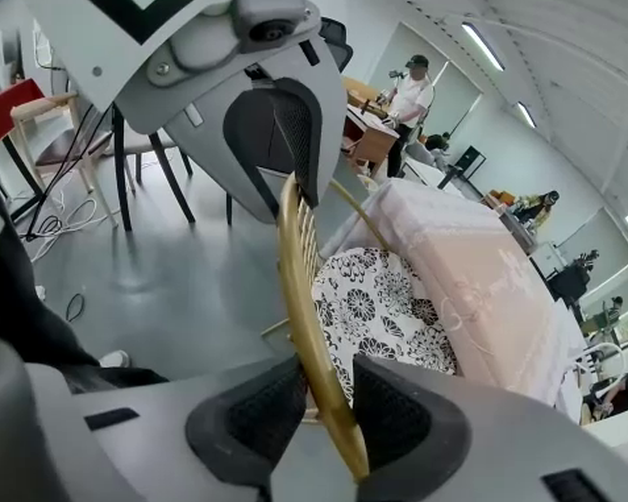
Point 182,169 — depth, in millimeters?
1175
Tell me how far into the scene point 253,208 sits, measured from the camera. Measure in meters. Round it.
0.13
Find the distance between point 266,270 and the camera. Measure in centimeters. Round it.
93
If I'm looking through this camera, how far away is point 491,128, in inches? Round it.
141
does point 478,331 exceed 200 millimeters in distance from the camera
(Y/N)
Y
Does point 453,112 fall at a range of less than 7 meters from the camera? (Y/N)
Y
